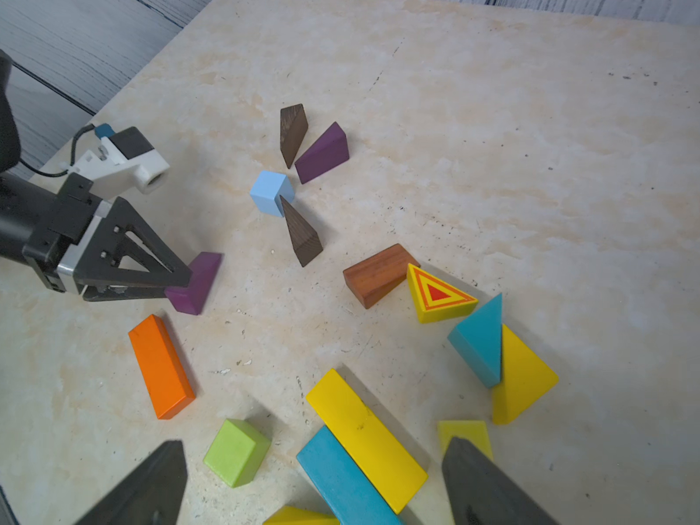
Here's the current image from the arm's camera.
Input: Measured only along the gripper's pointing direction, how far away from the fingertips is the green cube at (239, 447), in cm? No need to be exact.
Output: 7 cm
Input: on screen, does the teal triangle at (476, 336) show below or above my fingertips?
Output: above
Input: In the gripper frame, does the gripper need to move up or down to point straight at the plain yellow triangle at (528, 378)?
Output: down
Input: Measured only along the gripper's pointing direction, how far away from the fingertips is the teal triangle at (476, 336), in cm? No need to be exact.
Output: 10 cm
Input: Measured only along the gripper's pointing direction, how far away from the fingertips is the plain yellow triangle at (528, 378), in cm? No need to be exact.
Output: 7 cm
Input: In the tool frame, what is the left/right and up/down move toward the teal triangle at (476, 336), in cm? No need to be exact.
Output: 10 cm to the right, 3 cm down
